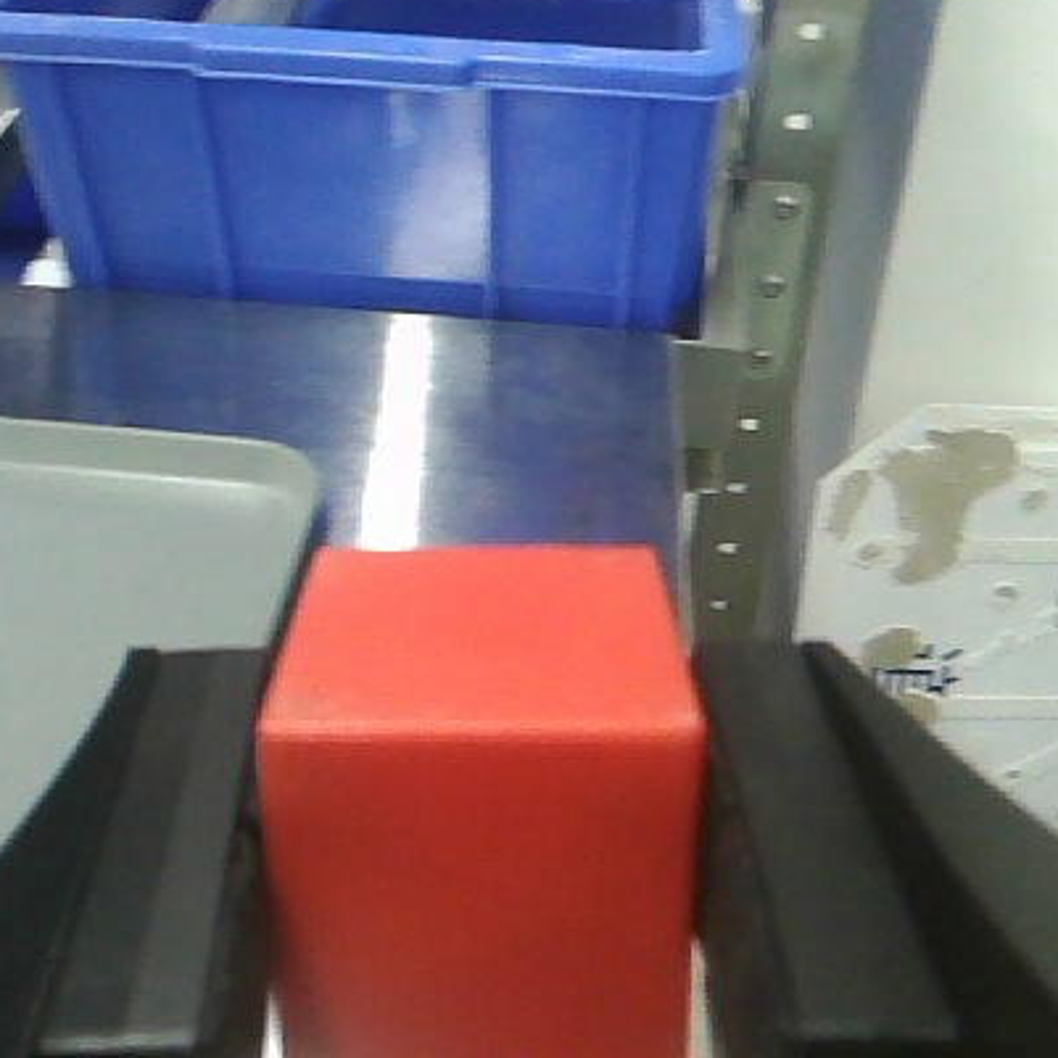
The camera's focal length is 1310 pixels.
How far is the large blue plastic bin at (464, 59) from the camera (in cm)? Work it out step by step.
Actual span ≈ 32.9 cm
Endpoints: (1, 59), (745, 59)
Apparent span = 745 − 1 = 744 px
Depth = focal length × actual span ÷ apparent span = 1310 × 32.9 ÷ 744 = 57.9 cm
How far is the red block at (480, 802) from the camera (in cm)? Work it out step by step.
Actual span ≈ 3.3 cm
Endpoints: (262, 802), (697, 802)
Apparent span = 697 − 262 = 435 px
Depth = focal length × actual span ÷ apparent span = 1310 × 3.3 ÷ 435 = 9.9 cm
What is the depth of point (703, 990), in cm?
10.2
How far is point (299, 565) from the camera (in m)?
0.478
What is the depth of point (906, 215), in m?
0.845
